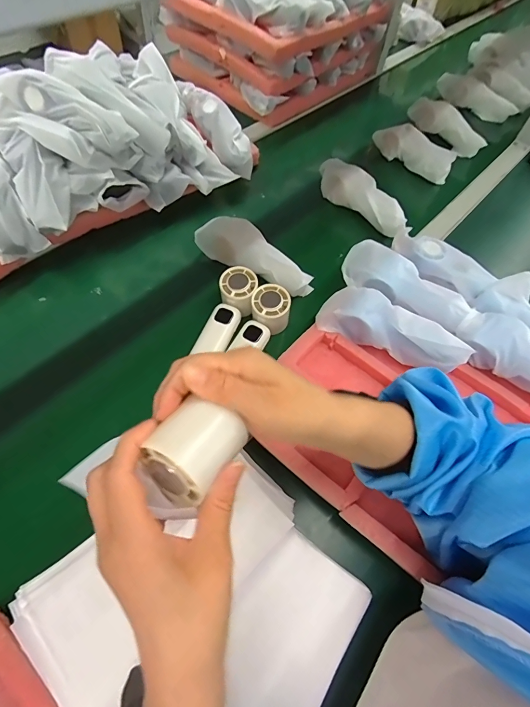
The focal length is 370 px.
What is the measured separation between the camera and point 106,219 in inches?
24.17

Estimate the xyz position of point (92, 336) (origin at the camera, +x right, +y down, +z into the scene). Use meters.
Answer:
(-0.257, -0.025, 0.551)

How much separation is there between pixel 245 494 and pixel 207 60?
925 mm

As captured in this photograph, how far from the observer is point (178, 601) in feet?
0.64

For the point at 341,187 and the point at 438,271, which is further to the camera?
the point at 341,187

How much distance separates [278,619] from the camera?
364 millimetres

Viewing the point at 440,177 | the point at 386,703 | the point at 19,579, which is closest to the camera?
the point at 386,703

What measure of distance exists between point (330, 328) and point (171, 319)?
0.25 meters

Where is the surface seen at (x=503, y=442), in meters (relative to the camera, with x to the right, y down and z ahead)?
(0.203, 0.076, 0.315)

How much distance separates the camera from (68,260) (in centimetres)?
62.0

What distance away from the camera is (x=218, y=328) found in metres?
0.50

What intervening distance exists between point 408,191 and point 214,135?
439 mm

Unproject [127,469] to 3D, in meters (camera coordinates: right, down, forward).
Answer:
(-0.079, 0.067, 0.214)

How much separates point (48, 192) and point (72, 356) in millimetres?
232

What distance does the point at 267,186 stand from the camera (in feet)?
3.29

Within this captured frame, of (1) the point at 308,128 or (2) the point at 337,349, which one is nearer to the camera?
(2) the point at 337,349

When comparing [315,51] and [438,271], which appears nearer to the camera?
[438,271]

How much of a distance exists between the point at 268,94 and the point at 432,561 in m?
0.86

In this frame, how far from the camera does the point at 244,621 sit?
0.36 m

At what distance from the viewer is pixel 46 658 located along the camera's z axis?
312mm

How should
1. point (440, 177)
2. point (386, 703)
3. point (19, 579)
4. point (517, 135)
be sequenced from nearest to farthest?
point (386, 703) → point (19, 579) → point (440, 177) → point (517, 135)

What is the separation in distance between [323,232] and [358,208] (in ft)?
0.25

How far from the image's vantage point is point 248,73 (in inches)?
30.17
